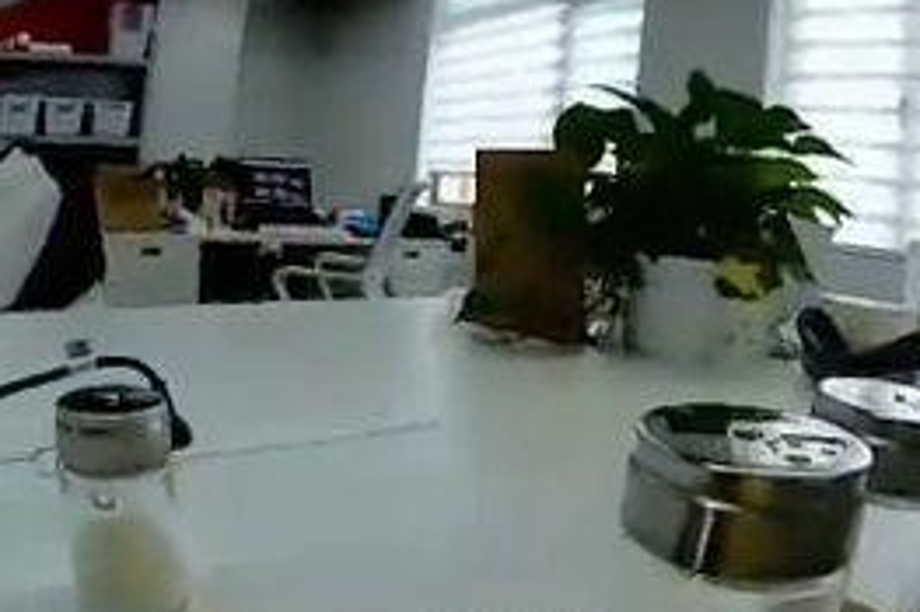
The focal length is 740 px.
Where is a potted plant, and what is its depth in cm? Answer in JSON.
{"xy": [697, 197], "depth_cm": 85.4}
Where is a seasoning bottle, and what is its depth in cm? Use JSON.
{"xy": [746, 494], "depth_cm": 13.0}
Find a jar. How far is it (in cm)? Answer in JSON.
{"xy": [117, 428], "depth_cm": 22.0}
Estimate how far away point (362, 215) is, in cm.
353.3
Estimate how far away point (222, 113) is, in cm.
464.7
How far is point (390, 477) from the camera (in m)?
0.439
